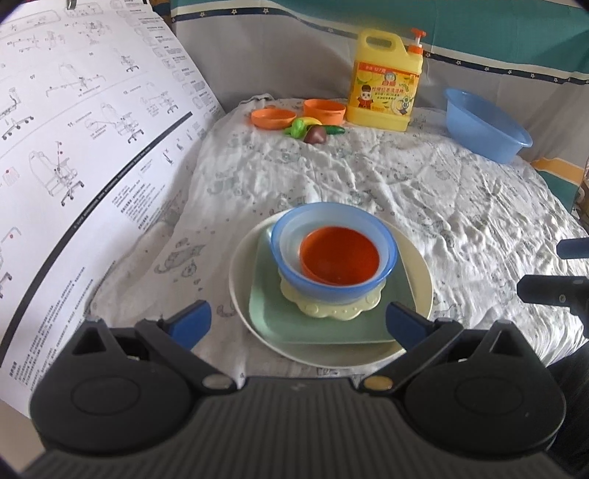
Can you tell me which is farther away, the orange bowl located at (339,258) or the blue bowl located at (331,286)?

the orange bowl

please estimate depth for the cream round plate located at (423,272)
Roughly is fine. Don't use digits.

two hundred forty-four millimetres

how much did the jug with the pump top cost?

Can't tell the price from the photo.

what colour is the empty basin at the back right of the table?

light blue

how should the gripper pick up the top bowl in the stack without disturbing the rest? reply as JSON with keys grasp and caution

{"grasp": "pinch the rim gently and lift straight up", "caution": "go slowly so the dishes underneath don't shift or tip"}

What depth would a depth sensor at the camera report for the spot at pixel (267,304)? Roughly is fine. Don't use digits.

two hundred twenty-eight millimetres

